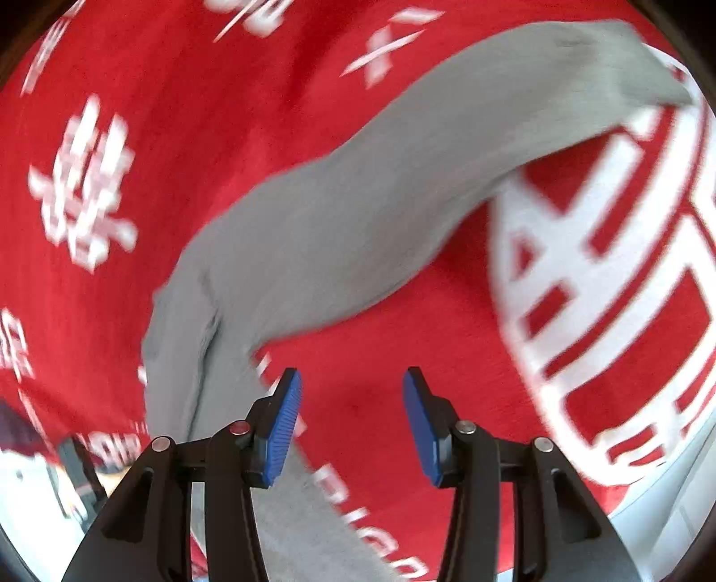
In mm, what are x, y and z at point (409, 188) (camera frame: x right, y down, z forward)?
(34, -68, 150)

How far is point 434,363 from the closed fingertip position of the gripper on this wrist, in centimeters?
4.5

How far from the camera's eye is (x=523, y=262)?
0.403 ft

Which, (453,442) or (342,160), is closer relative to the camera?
(453,442)

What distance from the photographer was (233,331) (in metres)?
0.21

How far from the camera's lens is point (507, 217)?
125mm

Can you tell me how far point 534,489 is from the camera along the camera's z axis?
4.9 cm

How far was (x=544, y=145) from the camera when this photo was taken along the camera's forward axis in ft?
0.33

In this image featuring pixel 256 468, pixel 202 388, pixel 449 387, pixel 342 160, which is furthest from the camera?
pixel 202 388

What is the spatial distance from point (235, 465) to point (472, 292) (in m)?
0.14

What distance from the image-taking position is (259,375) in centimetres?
19.3

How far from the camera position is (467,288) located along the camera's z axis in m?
0.15

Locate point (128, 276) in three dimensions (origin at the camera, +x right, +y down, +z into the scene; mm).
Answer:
(-302, -38, 280)

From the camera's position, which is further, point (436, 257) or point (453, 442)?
point (436, 257)

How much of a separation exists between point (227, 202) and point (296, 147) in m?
0.11

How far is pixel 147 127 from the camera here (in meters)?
0.18

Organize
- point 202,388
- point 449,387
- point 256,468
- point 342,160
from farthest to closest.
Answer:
1. point 202,388
2. point 342,160
3. point 449,387
4. point 256,468

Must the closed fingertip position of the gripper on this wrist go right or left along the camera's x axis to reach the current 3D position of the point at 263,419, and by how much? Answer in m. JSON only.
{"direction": "left", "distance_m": 0.030}

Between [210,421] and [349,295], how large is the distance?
18.5 cm

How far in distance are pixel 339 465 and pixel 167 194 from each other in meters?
0.32

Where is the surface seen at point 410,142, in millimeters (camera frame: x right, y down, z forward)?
(37, -102, 149)

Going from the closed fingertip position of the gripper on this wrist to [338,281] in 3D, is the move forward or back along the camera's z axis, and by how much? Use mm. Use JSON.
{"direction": "forward", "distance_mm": 40}

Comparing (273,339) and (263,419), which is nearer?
(263,419)

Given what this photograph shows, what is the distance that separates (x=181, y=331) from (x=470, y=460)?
0.987ft

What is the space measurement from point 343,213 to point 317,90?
0.16m

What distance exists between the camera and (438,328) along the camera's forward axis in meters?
0.15

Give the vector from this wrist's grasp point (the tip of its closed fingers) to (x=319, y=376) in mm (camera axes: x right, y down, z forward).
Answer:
(-22, 9, 42)
